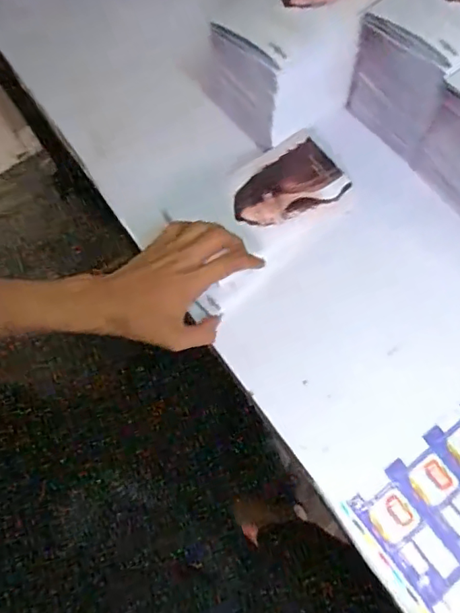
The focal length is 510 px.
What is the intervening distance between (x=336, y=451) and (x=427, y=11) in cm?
41.3

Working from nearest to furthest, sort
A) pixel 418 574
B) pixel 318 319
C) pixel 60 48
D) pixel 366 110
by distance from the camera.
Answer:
pixel 418 574 < pixel 318 319 < pixel 366 110 < pixel 60 48

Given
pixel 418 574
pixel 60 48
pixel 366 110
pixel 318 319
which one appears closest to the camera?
pixel 418 574

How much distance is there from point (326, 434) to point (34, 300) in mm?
284

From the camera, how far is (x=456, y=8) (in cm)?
44.5

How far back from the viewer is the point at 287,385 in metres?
0.491

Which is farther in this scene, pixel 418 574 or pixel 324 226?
pixel 324 226

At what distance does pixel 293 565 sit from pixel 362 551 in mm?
124

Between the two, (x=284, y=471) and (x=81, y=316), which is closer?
(x=81, y=316)

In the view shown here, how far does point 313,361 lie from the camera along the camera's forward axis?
497mm

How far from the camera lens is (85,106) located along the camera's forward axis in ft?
2.195

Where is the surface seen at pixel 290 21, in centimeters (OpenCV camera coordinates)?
(6.0, -26.9, 48.3)

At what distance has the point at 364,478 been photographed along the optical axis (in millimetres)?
454

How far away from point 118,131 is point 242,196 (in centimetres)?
23.3

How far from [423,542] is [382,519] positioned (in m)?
0.039

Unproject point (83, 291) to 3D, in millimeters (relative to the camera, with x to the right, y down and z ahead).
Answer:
(-124, -14, 465)

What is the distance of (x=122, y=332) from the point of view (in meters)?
0.465

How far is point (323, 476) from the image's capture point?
45.9cm

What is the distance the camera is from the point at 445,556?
42.5 cm

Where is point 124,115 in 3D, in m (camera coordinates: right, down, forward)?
(-0.128, -0.240, 0.666)

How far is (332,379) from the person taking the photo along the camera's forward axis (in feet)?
1.606

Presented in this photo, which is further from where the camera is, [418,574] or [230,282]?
[230,282]

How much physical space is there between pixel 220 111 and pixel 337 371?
13.56 inches
